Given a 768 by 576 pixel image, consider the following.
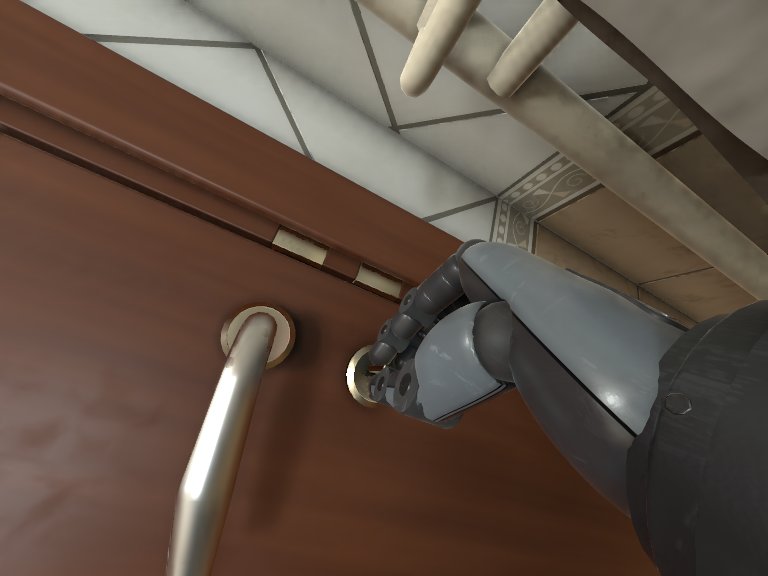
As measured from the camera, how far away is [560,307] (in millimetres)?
67

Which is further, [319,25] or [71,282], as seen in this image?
[319,25]

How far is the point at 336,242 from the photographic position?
0.731ft

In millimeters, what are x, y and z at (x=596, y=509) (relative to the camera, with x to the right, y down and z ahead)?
(203, 212, 270)

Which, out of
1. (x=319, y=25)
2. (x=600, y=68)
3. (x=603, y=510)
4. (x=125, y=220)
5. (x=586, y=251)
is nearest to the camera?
(x=125, y=220)

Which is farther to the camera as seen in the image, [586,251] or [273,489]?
[586,251]

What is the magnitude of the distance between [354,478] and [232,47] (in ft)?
1.186

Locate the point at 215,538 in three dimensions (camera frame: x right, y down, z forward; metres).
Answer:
(-0.069, 0.103, 0.116)

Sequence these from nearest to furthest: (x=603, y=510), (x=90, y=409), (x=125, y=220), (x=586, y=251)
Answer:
1. (x=90, y=409)
2. (x=125, y=220)
3. (x=603, y=510)
4. (x=586, y=251)

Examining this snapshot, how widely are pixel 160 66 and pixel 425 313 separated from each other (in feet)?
0.894

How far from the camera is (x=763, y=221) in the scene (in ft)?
0.889

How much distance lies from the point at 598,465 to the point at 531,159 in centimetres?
29.7

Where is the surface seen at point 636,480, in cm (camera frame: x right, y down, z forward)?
(4.2, 3.2, 4.7)

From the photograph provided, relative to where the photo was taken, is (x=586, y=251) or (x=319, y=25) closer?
(x=319, y=25)

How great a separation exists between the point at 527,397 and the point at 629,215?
34.9 cm

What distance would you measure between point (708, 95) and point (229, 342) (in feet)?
0.797

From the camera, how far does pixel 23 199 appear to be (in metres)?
0.164

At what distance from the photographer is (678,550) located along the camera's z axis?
40 mm

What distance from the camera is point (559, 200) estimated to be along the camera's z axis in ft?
1.029

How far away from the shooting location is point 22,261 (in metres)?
0.156

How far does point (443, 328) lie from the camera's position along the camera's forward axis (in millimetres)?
94

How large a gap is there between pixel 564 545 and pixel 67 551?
34.2 centimetres

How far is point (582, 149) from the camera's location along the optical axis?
19.3 centimetres
